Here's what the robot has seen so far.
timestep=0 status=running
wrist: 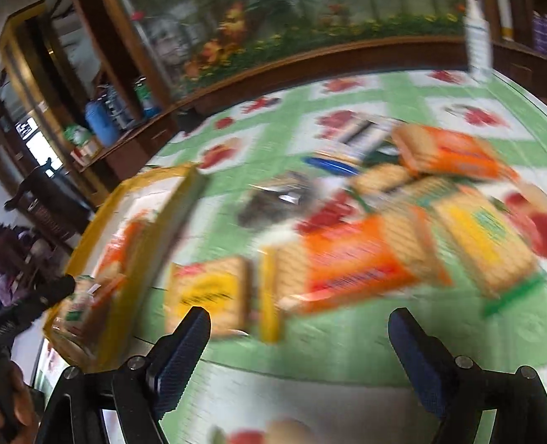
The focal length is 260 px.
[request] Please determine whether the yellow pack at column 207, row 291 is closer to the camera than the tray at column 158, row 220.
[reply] yes
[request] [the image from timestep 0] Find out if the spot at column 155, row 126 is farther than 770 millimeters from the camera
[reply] yes
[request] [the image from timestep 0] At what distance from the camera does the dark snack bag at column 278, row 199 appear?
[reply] 221 millimeters
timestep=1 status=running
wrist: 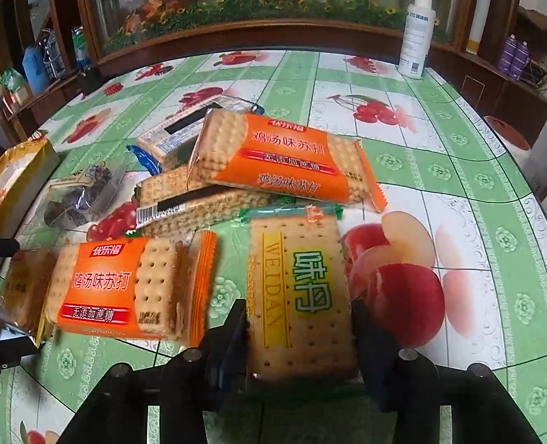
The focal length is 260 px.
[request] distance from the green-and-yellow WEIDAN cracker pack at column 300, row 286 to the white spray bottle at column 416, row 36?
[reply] 417 millimeters
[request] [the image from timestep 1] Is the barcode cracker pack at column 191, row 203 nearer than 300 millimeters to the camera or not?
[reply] yes
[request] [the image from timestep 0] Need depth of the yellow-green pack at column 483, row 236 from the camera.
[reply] 130 millimeters
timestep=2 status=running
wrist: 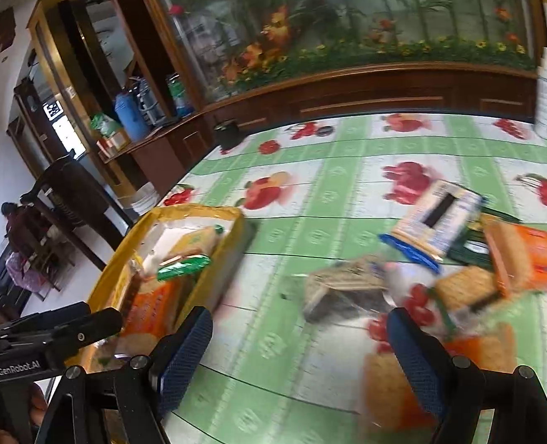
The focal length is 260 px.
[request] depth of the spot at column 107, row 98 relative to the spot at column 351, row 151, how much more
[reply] 1256 millimeters
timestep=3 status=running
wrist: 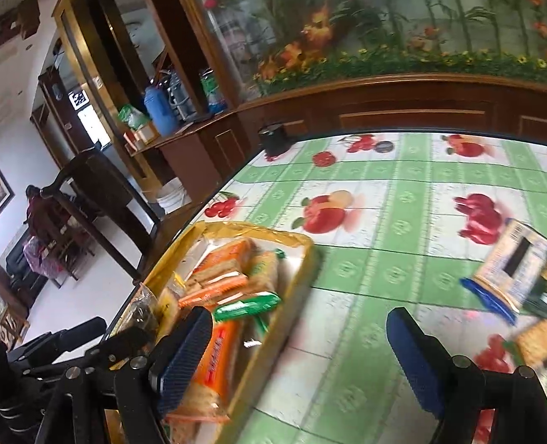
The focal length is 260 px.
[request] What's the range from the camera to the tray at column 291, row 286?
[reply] 221 millimeters
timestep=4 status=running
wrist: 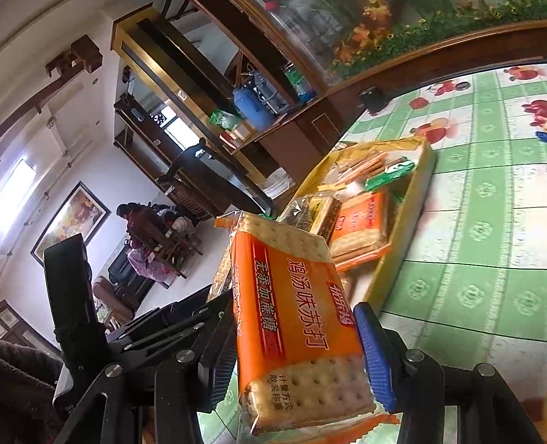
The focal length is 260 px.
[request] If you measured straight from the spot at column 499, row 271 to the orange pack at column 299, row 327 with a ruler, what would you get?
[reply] 180 millimeters
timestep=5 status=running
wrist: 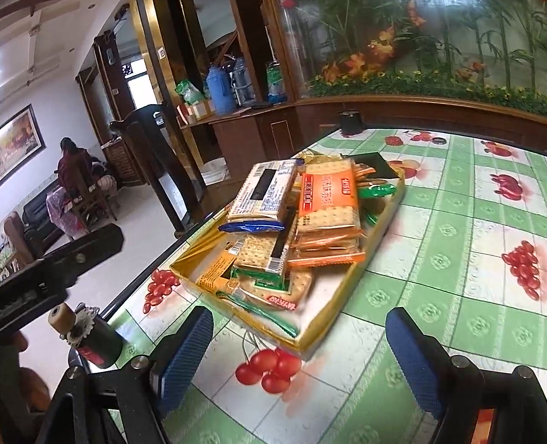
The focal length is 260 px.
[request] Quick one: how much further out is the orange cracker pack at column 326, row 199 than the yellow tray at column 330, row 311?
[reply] 47 millimeters
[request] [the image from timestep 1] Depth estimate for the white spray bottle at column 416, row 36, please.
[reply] 276 millimeters
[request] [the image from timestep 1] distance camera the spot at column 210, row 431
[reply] 89 millimeters
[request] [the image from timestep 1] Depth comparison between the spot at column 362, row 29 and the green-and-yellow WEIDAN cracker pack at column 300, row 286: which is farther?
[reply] the spot at column 362, row 29
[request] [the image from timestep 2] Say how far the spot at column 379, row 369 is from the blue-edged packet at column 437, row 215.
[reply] 153 millimeters
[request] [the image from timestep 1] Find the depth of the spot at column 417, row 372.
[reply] 59 millimeters
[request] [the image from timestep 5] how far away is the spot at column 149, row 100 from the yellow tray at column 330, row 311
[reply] 4558 millimeters
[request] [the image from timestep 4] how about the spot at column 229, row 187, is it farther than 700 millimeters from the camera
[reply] yes
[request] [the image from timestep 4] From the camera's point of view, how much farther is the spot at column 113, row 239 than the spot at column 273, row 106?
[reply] 2471 millimeters
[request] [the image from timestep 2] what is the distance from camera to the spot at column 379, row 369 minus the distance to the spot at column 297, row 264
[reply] -119 millimeters
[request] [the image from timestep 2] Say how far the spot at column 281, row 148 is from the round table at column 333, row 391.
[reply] 418 millimeters
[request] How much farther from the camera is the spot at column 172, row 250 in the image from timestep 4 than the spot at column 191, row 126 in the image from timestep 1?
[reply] 2994 millimeters
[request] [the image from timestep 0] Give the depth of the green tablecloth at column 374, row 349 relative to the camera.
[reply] 132 millimeters
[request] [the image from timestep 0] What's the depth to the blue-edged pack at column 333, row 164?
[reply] 252 millimeters
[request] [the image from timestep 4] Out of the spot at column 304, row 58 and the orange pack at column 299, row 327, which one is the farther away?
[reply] the spot at column 304, row 58
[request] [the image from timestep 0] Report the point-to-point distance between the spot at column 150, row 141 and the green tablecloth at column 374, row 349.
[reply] 1600 millimeters
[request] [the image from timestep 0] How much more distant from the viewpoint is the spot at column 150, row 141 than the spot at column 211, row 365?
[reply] 1220 millimeters
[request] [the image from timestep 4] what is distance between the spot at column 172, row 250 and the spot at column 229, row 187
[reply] 2390 millimeters
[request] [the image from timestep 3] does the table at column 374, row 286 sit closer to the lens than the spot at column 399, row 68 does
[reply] yes
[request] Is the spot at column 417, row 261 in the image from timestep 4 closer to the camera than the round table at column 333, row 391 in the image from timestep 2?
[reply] no
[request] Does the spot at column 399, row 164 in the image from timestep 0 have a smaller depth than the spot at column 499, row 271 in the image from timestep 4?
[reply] no
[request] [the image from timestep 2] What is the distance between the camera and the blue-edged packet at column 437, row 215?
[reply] 208 millimeters
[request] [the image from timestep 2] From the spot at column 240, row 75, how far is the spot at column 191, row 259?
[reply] 1233 millimeters
